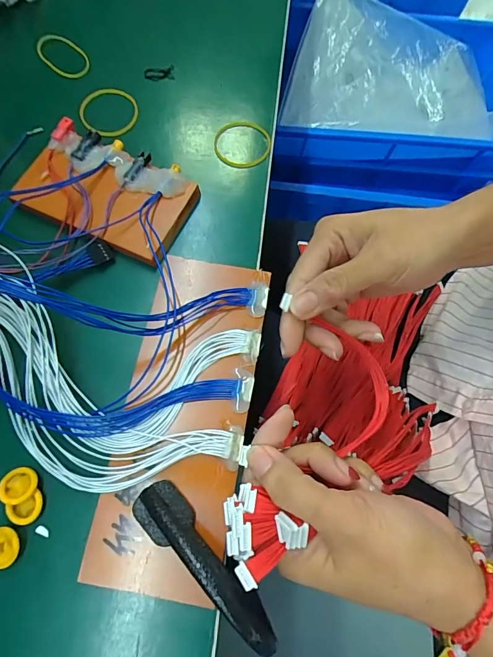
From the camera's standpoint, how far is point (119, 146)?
294 mm

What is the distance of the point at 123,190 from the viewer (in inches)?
11.28

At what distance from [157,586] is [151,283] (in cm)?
18.3

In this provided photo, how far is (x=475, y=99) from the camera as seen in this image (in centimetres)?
70.7

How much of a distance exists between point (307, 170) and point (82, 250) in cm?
56.8

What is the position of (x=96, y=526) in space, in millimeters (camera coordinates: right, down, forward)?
(-82, 108, 212)

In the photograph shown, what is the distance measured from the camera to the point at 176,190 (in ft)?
0.937

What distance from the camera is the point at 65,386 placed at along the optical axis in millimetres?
231

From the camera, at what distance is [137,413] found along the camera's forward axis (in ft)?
0.758

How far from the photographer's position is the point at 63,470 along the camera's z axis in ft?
0.734

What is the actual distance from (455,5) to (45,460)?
4.162 ft

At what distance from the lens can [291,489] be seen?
19.7 cm

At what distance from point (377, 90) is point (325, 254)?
1.975ft

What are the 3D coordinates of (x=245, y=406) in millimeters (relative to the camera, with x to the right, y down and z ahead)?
(0, 47, 236)

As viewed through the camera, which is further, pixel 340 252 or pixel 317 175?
pixel 317 175

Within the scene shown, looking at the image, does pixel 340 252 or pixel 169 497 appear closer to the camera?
pixel 169 497

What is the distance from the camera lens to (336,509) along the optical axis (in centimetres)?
19.2

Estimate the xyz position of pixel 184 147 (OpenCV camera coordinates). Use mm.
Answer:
(-136, -397, 860)

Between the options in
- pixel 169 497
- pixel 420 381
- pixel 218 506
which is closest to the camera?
pixel 169 497

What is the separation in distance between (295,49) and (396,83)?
0.624 ft

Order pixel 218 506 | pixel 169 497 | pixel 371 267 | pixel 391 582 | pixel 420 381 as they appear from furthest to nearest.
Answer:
pixel 420 381 → pixel 218 506 → pixel 371 267 → pixel 169 497 → pixel 391 582

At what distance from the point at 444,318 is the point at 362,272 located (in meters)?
0.201
